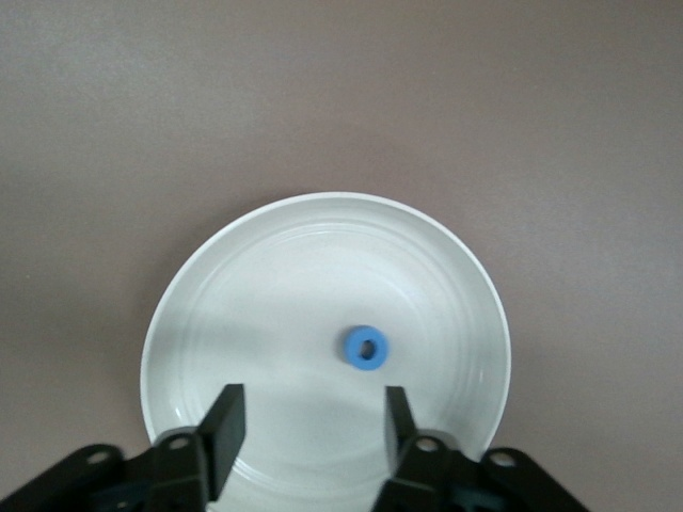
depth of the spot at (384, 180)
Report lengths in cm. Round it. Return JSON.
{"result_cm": 24}
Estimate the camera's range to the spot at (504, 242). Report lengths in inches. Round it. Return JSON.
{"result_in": 10}
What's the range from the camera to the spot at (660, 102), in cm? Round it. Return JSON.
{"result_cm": 26}
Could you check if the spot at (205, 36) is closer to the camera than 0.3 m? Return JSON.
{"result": true}
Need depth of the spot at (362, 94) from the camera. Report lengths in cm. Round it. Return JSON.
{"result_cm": 23}
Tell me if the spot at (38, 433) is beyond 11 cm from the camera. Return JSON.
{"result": true}
